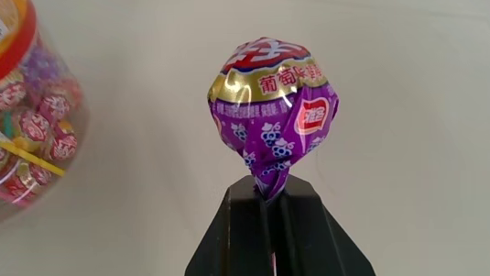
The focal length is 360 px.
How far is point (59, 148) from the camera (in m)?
0.22
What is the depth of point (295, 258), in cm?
6.5
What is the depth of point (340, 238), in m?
0.07
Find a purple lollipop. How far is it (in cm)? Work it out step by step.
Pixel: (272, 100)
Edge pixels: (234, 53), (307, 152)
Apparent size = √((307 - 234)² + (152 - 53)²) = 123 px
True size ≈ 2.8 cm
Distance = focal length × true size / apparent size = 360 × 2.8 / 123 = 8.2 cm
